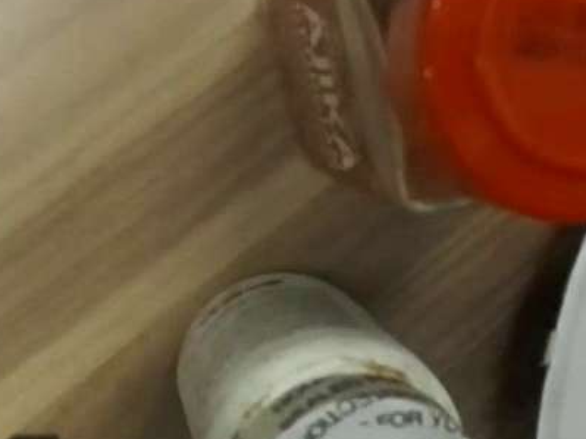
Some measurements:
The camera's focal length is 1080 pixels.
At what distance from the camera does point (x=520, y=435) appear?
25.9 cm
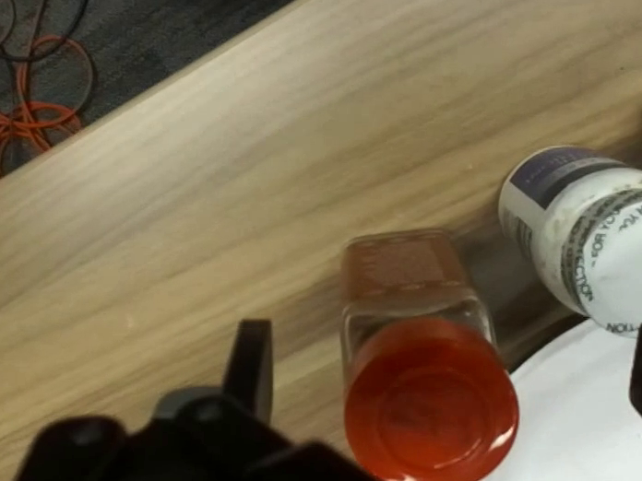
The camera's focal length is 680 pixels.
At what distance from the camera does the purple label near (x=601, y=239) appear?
17.7 cm
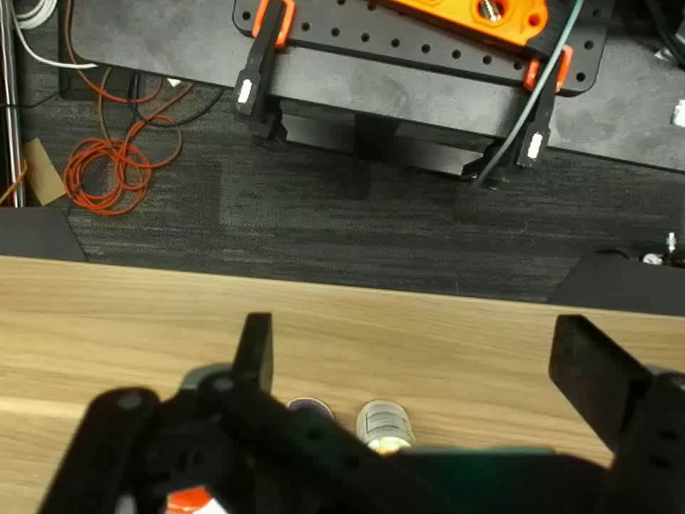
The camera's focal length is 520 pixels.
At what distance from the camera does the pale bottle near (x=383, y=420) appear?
37.3 cm
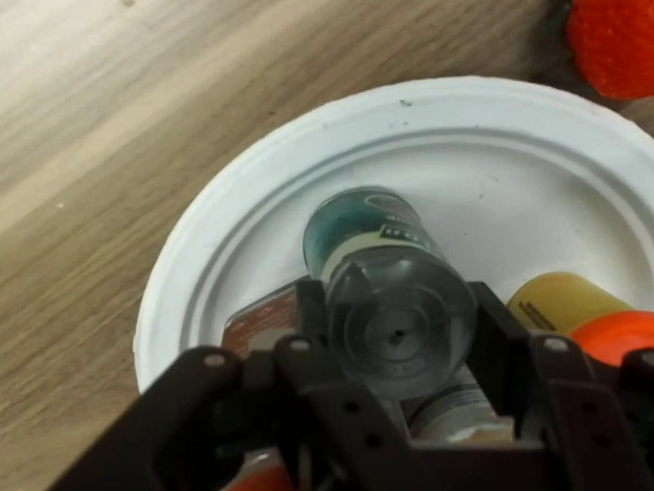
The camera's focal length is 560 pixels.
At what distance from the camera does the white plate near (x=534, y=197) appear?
21.0 cm
